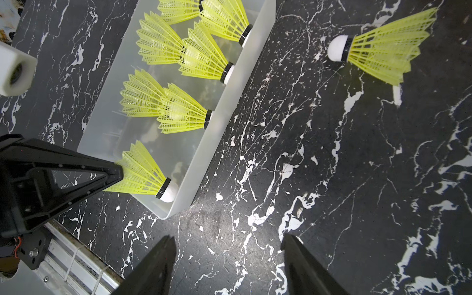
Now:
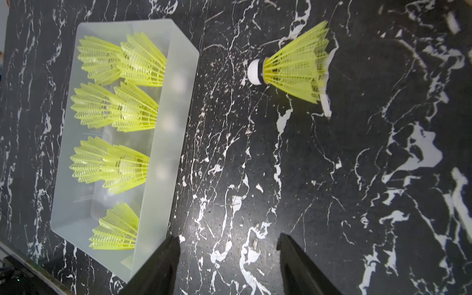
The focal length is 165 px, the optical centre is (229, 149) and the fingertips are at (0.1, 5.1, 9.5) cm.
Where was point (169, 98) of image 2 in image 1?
[246, 55]
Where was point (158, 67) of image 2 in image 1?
[236, 21]
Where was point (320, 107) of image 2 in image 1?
[392, 95]
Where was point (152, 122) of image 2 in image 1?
[216, 75]
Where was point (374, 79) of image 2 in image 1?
[448, 79]
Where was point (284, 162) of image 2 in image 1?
[345, 140]
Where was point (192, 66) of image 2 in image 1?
[268, 30]
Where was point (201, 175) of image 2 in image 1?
[253, 138]
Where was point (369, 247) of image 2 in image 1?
[414, 230]
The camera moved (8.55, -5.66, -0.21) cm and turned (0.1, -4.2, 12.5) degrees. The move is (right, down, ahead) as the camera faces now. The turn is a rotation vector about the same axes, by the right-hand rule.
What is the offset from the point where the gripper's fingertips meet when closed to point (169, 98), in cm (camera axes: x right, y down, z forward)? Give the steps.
In image 1: (246, 55)
Lens distortion: small
Without the rotation = (246, 55) rotated by (-0.1, 4.2, -12.5) degrees = (237, 52)
Parallax in x = 237 - 169 = 68 px
Pixels from centre = 237 - 229 = 8 px
Depth = (focal length * move right - pixels from centre * move ahead) / parallax = (165 * 8.55 - 8 * (-0.21)) / 68 = (1410.75 - (-1.68)) / 68 = 1412.43 / 68 = 20.8 cm
Right of the camera: about -7.5 cm
Down from the camera: about -5.9 cm
Offset = (right, down, depth) - fingertips = (-7.5, -5.9, 20.8) - (0.1, 5.1, 9.5) = (-7.6, -11.0, 11.3) cm
If I closed now, would that point be between the fingertips? no
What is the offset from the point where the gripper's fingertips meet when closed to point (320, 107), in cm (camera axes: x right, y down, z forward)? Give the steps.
In image 1: (392, 95)
Lens distortion: small
Without the rotation = (392, 95) rotated by (-0.1, 4.2, -12.5) degrees = (400, 53)
Parallax in x = 400 - 320 = 80 px
Pixels from centre = 400 - 229 = 171 px
Depth = (focal length * move right - pixels from centre * move ahead) / parallax = (165 * 8.55 - 171 * (-0.21)) / 80 = (1410.75 - (-35.91)) / 80 = 1446.66 / 80 = 18.1 cm
Right of the camera: about 10.1 cm
Down from the camera: about -4.3 cm
Offset = (right, down, depth) - fingertips = (10.1, -4.3, 18.1) - (0.1, 5.1, 9.5) = (10.0, -9.4, 8.6) cm
If I closed now, would that point be between the fingertips? no
